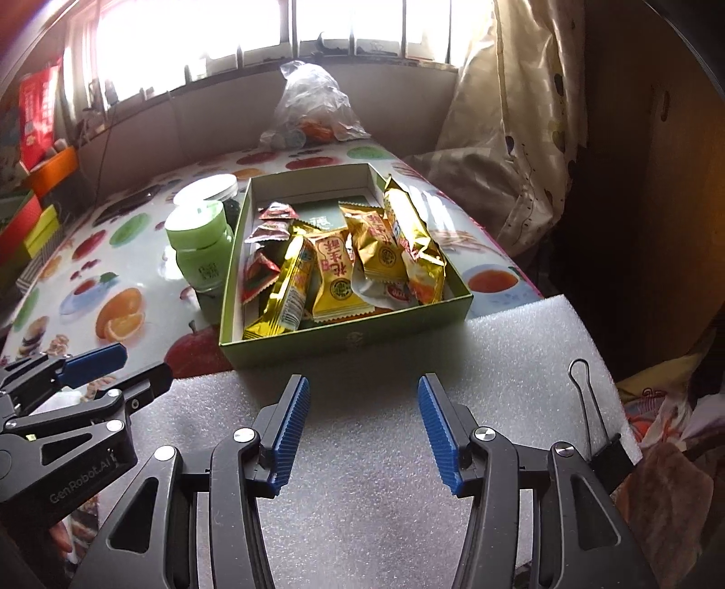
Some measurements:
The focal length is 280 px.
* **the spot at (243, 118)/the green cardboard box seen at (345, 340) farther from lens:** the spot at (243, 118)
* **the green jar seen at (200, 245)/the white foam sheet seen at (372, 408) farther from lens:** the green jar
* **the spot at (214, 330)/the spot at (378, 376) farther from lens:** the spot at (214, 330)
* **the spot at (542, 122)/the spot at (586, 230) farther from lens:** the spot at (586, 230)
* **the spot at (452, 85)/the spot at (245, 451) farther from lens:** the spot at (452, 85)
